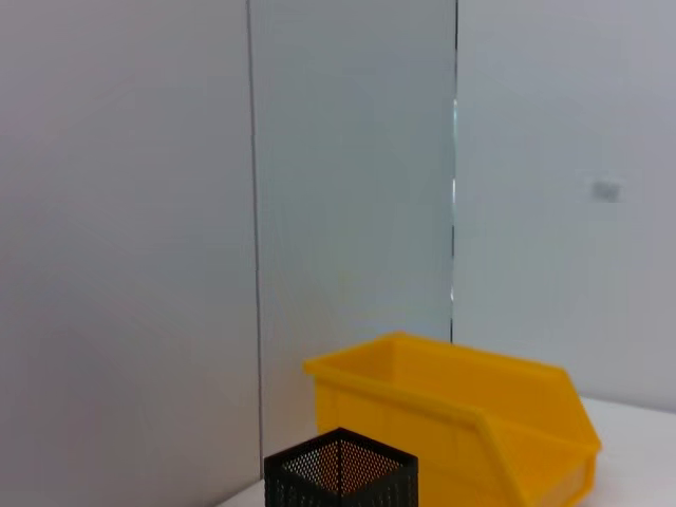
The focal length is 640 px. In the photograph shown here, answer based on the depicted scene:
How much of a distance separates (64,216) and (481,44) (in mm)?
628

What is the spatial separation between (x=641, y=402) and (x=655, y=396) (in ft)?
0.062

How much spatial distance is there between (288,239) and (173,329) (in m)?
0.156

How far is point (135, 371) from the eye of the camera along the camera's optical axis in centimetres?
50.4

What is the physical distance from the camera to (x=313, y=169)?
656 mm

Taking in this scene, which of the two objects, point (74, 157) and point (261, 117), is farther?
point (261, 117)

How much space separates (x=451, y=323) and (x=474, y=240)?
0.419ft

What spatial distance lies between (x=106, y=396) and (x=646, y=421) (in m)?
0.618

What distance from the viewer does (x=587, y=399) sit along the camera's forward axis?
846 mm

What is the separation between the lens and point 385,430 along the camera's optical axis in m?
0.535

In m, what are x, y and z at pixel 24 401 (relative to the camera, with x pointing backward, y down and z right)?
(-0.437, 0.098, -0.206)

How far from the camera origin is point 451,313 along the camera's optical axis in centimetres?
93.8

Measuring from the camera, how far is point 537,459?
575 mm

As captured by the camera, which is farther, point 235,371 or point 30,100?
point 235,371

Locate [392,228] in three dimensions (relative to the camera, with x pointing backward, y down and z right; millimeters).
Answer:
(-787, -34, 75)

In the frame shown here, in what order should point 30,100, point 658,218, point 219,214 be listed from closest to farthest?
1. point 30,100
2. point 219,214
3. point 658,218

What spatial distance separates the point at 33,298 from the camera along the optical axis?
1.427 feet

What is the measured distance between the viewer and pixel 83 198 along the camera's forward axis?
18.03 inches

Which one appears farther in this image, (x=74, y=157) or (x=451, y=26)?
(x=451, y=26)

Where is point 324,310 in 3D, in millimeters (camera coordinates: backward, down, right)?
(-689, 58, -7)

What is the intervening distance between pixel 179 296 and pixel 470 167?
515 millimetres

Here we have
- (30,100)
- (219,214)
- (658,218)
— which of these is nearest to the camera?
(30,100)

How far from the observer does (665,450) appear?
68.8cm
